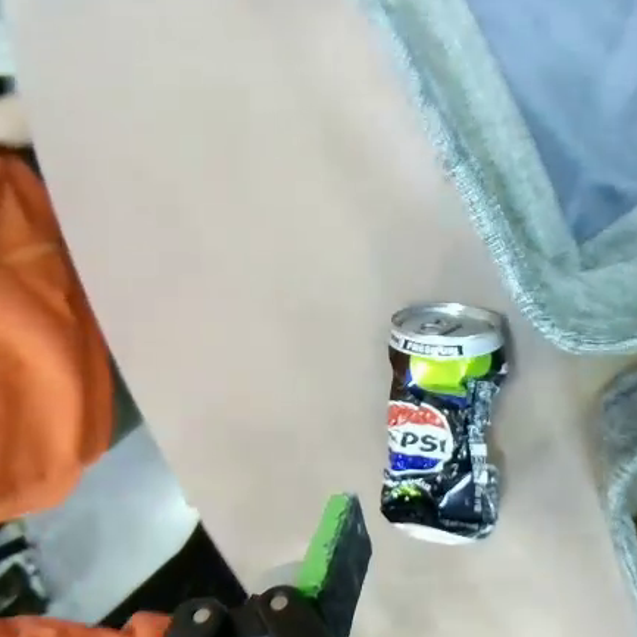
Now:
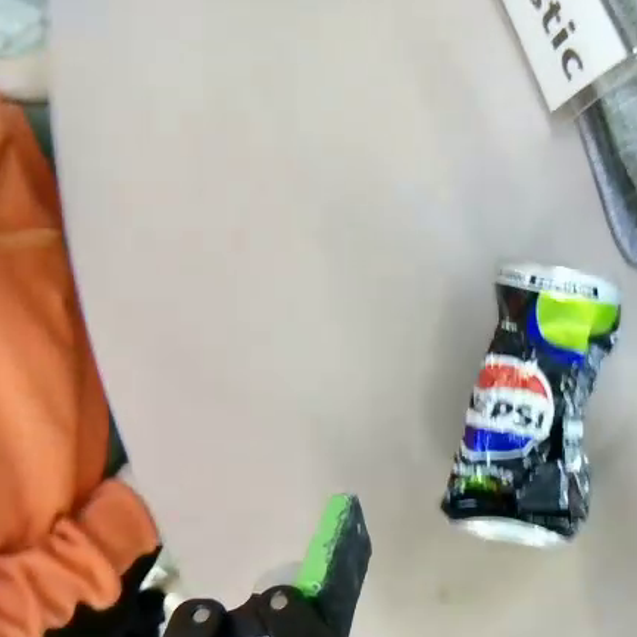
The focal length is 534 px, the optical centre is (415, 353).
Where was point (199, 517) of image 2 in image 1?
[229, 509]
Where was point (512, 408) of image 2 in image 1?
[418, 438]
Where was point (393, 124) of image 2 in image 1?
[307, 189]
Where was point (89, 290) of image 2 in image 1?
[115, 343]
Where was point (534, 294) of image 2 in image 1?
[408, 356]
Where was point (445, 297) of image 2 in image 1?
[373, 336]
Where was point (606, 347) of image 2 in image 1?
[497, 381]
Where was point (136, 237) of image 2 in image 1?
[139, 301]
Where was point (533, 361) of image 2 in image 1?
[427, 403]
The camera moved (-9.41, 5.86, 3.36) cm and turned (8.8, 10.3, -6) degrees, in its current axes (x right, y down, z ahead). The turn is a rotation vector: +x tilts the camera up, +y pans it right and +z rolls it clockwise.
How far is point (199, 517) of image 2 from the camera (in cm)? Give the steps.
Same point in image 1: (229, 509)
Lens distortion: too large to triangulate
Depth: about 30.5 cm
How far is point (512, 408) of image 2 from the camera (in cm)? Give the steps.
Same point in image 1: (418, 438)
Lens distortion: small
Corrected for the turn = (418, 438) rotated by (-8.8, -10.3, 6) degrees = (305, 522)
Shift in x = 305 - 512 = -207 px
Pixels from centre = 305 - 415 = -110 px
Depth = (focal length * move right - pixels from centre * move ahead) / shift = (534 * (-9.41) - (-110) * 3.36) / (-207) = (-5024.94 - (-369.6)) / (-207) = -4655.34 / (-207) = 22.5 cm
